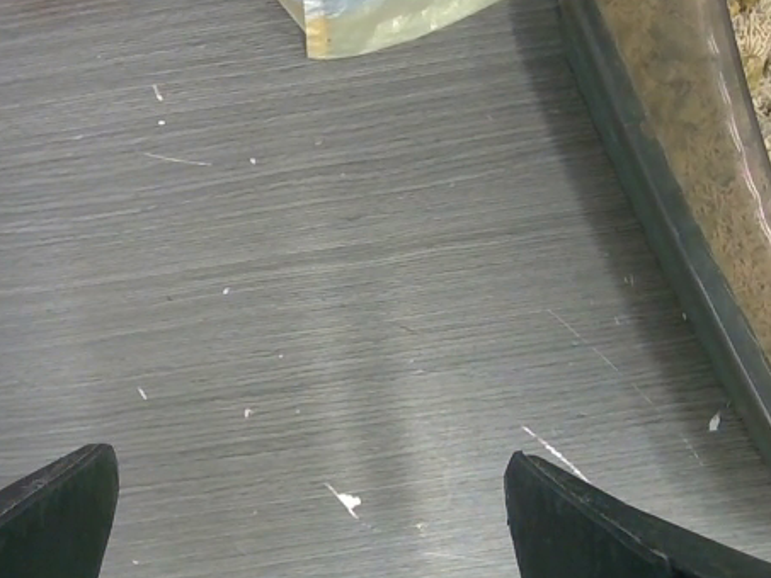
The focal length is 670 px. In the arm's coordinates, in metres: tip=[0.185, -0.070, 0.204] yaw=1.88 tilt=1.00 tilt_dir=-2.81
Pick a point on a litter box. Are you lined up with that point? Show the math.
Litter box: pixel (652, 50)
Spot straight below the gripper: (327, 461)
Offset right in the picture ≈ 0.136 m
Offset up in the picture ≈ 0.171 m
Picture right, in the arm's axes = (cos(yaw), sin(yaw)) = (cos(1.88), sin(1.88)) = (-0.304, 0.953)
Picture up, in the arm's axes = (-sin(yaw), cos(yaw)) = (-0.953, -0.304)
Move = offset right × picture right + offset up × picture up = 0.136 × (-0.304, 0.953) + 0.171 × (-0.953, -0.304) = (-0.204, 0.078) m
New position = tip + move = (0.185, -0.070) + (-0.204, 0.078) = (-0.019, 0.008) m
Distance to move = √((-0.204)² + 0.078²) = 0.218 m
Lined up (within 0.02 m)? 0.218 ≥ 0.02, so no
